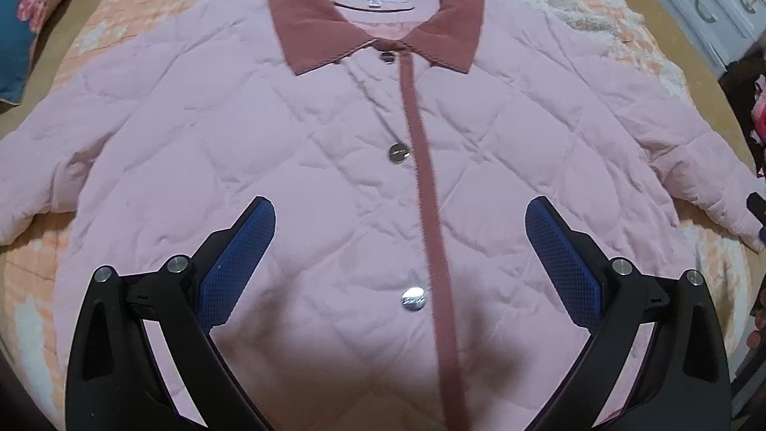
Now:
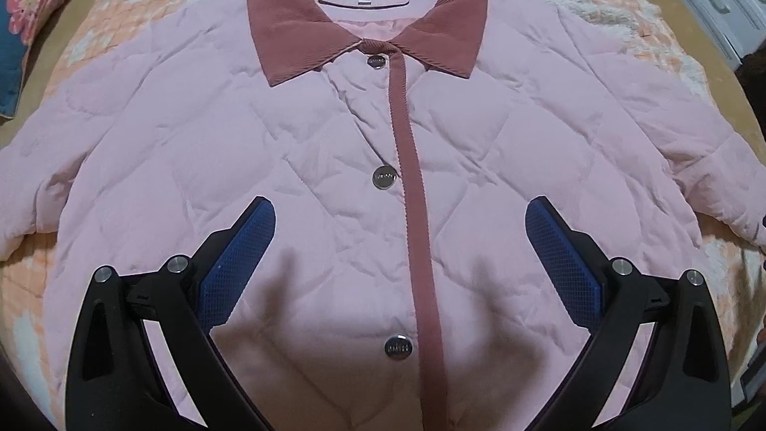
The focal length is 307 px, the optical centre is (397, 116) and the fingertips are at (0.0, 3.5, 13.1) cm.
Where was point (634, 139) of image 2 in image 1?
[612, 130]
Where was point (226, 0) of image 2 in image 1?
out of view
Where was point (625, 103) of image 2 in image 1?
[605, 98]
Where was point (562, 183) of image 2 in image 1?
[549, 163]
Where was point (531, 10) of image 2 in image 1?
[523, 17]
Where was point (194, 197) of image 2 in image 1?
[225, 171]
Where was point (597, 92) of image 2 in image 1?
[580, 89]
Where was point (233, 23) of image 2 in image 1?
[256, 18]
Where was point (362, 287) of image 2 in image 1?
[382, 245]
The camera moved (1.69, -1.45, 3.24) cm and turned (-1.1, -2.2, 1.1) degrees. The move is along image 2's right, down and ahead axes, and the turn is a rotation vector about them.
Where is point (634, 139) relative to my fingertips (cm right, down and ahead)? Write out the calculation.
Same point in image 1: (612, 130)
Lens distortion: too large to triangulate
Depth by eye ≈ 19.5 cm
Right of the camera ≈ 19.3 cm
Down from the camera ≈ 1.9 cm
From the fingertips = (right, down, depth) − fingertips = (19.3, 1.9, 19.5) − (0.0, 3.5, 13.1) = (19.3, -1.6, 6.4) cm
Between the fingers? no
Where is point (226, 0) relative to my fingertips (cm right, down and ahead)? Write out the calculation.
Same point in image 1: out of view, so can't triangulate
Depth by eye ≈ 25.1 cm
Right of the camera ≈ -16.7 cm
Down from the camera ≈ -11.4 cm
From the fingertips = (right, down, depth) − fingertips = (-16.7, -11.4, 25.1) − (0.0, 3.5, 13.1) = (-16.7, -14.9, 12.0) cm
Between the fingers? no
